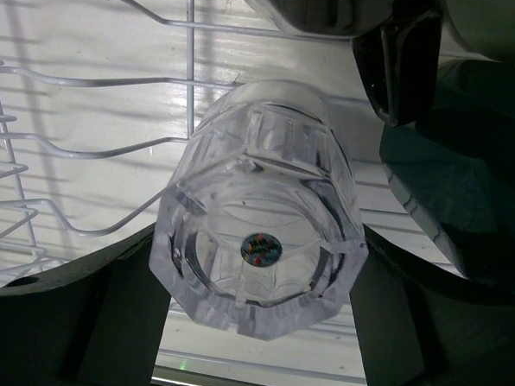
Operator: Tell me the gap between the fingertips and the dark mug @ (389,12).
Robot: Something like 10 cm.
